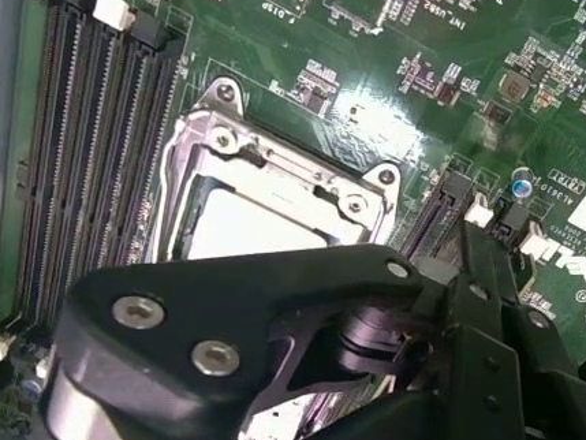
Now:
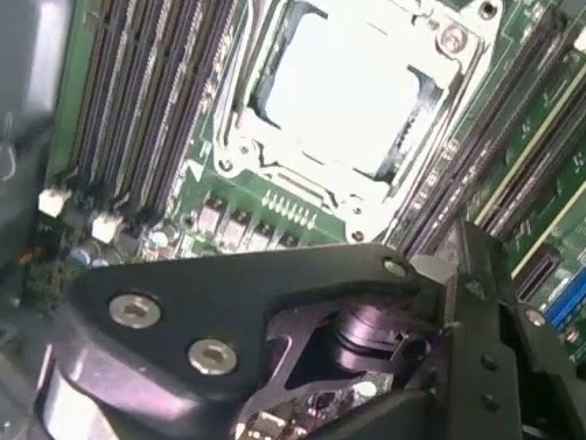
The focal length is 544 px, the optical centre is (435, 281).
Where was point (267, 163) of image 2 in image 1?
hidden
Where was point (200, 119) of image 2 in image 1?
hidden
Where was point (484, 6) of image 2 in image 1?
[382, 173]
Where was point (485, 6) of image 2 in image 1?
[384, 173]
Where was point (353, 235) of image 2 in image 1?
hidden
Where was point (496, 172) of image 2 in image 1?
hidden
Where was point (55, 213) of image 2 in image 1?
[2, 358]
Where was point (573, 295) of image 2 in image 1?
hidden
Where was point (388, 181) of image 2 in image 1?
hidden
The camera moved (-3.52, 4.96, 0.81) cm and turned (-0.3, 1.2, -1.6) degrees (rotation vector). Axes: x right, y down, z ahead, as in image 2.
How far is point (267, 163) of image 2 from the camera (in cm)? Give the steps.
Same point in image 1: hidden, so can't triangulate
Depth ≈ 19.9 cm
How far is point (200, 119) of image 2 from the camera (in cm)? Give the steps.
Same point in image 1: hidden, so can't triangulate
Depth ≈ 19.6 cm
